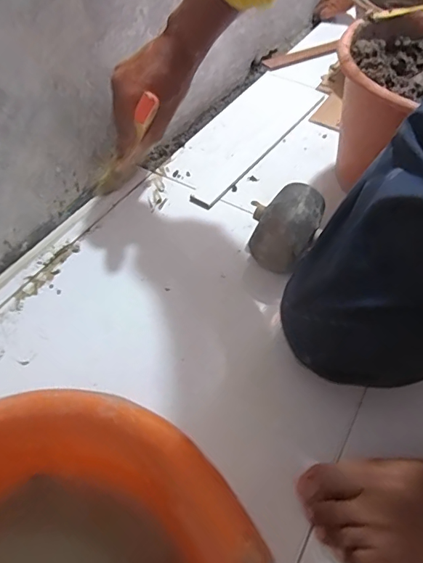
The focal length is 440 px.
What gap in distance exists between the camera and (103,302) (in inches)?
20.72

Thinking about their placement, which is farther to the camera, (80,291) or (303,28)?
(303,28)

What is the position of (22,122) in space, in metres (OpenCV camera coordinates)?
(-0.206, -0.174, 0.478)

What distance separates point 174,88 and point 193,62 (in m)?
0.04

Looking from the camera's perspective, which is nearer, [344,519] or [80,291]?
[344,519]

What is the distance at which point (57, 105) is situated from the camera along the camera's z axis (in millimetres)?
512

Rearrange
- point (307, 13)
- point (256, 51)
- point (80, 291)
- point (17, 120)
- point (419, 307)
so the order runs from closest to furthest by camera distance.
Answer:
point (419, 307)
point (17, 120)
point (80, 291)
point (256, 51)
point (307, 13)

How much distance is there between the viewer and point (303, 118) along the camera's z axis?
2.630 ft

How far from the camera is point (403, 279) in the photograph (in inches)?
14.11

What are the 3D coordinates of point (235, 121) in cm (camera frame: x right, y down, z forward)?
(4.4, -29.1, 79.3)

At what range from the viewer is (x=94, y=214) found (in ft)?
2.03

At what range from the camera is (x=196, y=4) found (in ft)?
1.58

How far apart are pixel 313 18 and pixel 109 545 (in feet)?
3.97

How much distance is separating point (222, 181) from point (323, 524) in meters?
0.48

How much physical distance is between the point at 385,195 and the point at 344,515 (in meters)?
0.27

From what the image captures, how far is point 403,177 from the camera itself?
365 millimetres

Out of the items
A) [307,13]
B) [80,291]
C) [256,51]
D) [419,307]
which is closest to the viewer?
[419,307]

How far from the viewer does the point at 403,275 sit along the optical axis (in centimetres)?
35.9

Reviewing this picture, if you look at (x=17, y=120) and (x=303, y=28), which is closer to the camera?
(x=17, y=120)

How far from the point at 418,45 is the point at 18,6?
547mm

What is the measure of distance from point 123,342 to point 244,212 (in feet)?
0.87

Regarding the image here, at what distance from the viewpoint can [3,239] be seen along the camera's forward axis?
1.718 ft

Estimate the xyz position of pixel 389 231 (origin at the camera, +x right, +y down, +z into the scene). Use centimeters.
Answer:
(14.8, -4.2, 36.3)
